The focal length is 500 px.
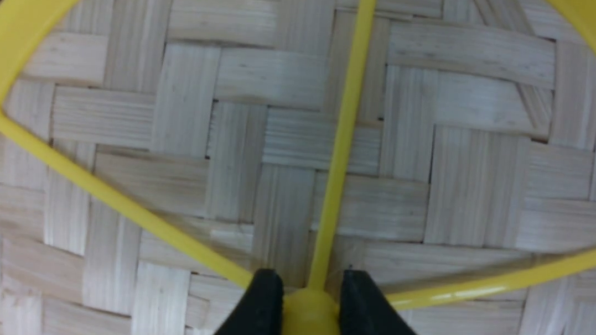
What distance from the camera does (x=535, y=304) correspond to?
12.3cm

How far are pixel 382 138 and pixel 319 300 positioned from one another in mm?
39

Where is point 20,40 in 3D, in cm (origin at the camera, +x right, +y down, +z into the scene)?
(-6.5, -3.0, 11.8)

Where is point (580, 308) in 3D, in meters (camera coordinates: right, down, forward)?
(0.070, 0.035, 0.123)

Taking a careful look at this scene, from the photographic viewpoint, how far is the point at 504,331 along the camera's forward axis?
12.3 centimetres

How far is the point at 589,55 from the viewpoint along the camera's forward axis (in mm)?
117

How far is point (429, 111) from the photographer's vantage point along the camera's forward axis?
11.7cm

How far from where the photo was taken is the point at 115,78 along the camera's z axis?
116 millimetres

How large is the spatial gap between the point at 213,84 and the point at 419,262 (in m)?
0.062

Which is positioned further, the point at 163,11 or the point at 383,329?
the point at 163,11

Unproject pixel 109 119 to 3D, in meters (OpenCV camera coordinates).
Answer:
(-0.043, -0.011, 0.116)

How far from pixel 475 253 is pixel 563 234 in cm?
2.5

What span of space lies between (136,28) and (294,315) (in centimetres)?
7.4

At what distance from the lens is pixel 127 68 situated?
0.116 metres

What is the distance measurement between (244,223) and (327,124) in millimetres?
30

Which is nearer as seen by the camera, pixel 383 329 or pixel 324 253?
pixel 383 329

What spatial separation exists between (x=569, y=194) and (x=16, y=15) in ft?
0.444

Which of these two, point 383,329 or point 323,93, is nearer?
point 383,329

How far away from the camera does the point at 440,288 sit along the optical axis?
115 millimetres

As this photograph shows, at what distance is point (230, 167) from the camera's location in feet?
0.375

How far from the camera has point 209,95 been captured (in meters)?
0.115
